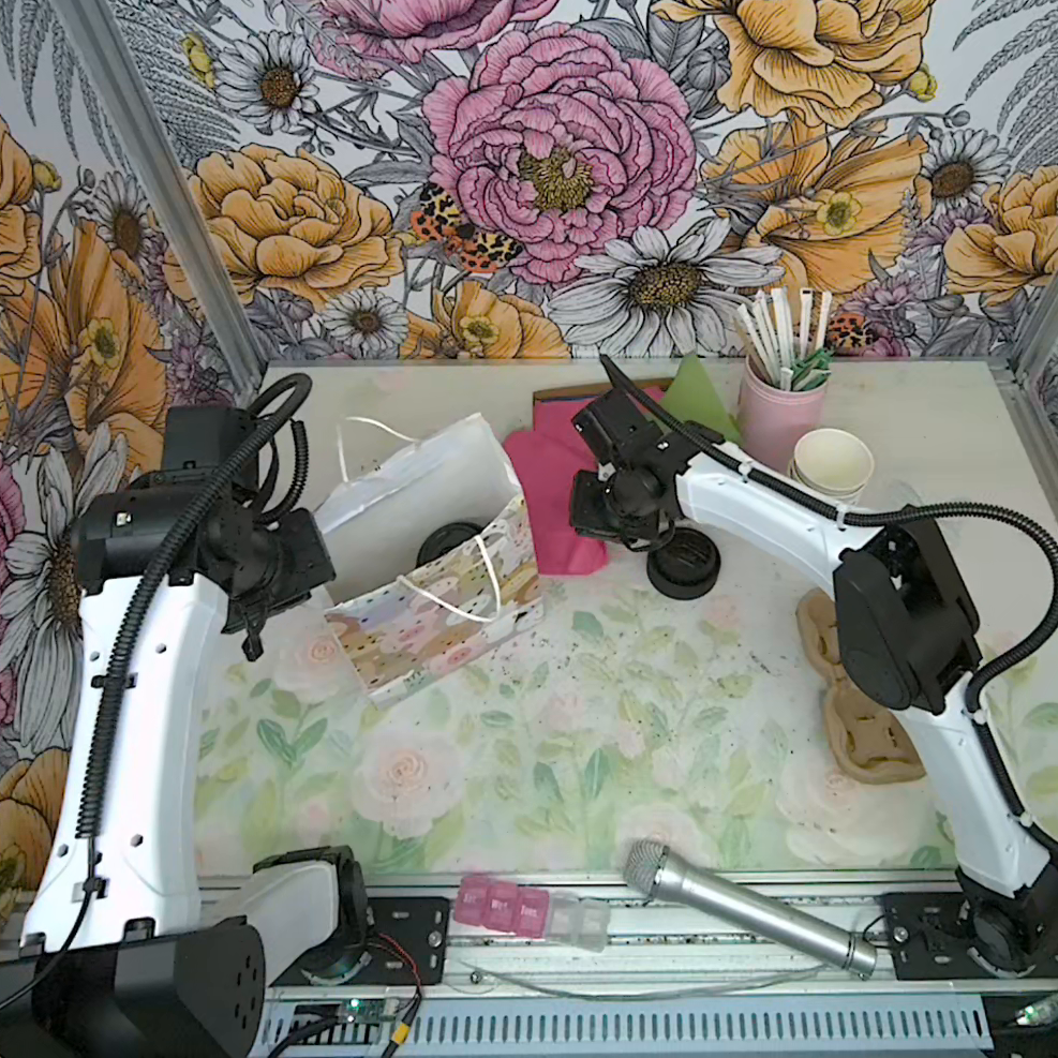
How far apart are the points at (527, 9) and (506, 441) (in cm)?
52.3
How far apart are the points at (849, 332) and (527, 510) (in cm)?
68.5
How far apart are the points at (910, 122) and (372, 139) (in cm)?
65.4
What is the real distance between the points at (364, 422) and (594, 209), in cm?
50.9
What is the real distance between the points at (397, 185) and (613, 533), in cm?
53.7
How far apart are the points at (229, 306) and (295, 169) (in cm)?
24.4
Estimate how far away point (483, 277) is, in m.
1.157
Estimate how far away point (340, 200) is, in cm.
106.0
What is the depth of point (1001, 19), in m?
0.897
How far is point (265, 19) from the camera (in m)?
0.884
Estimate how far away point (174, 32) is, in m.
0.893
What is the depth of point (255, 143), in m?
0.994
